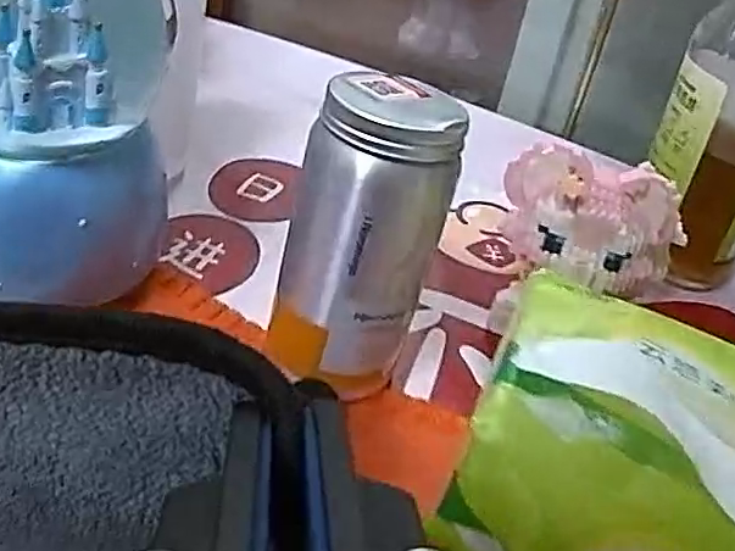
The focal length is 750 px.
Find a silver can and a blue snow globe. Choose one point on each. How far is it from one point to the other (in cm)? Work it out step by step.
Silver can: pixel (373, 229), depth: about 24.5 cm
Blue snow globe: pixel (38, 168), depth: about 25.6 cm
Gap in the image plane: about 11.9 cm
Depth gap = 25.6 - 24.5 = 1.1 cm
Distance = sqrt(gap in the image plane^2 + depth gap^2) = sqrt(11.9^2 + 1.1^2) = 12.0 cm
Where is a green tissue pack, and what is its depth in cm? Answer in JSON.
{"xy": [647, 461], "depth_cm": 18.5}
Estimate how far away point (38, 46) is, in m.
0.254
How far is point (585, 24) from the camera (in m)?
0.517
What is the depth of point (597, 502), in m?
0.186
